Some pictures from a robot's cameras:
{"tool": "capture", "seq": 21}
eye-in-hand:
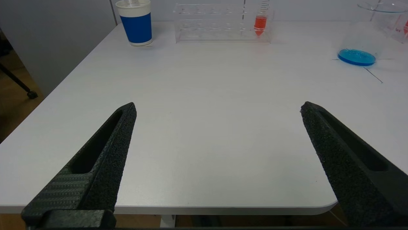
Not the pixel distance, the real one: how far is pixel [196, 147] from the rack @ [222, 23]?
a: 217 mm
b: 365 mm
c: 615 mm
b
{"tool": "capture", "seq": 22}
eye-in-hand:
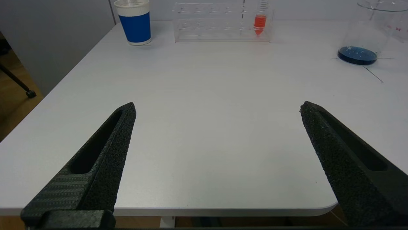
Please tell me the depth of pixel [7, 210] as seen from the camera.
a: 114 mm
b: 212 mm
b
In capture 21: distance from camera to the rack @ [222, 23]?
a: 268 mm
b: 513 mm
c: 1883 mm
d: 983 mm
b
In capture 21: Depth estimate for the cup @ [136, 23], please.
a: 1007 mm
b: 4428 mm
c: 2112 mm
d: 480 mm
d
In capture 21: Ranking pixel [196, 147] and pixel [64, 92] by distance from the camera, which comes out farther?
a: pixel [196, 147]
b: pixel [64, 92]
b
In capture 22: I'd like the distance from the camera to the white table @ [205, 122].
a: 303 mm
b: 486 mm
a
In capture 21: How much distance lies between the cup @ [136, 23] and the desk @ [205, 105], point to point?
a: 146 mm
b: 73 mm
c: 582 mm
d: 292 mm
d
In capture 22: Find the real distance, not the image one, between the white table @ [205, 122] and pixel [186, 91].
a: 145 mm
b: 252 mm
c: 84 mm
c
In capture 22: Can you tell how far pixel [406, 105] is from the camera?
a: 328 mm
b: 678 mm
a
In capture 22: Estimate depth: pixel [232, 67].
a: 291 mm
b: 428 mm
b
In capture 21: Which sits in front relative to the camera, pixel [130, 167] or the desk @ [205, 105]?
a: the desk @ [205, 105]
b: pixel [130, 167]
b
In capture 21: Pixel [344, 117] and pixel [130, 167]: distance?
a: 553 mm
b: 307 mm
b
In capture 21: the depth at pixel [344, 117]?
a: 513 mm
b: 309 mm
b
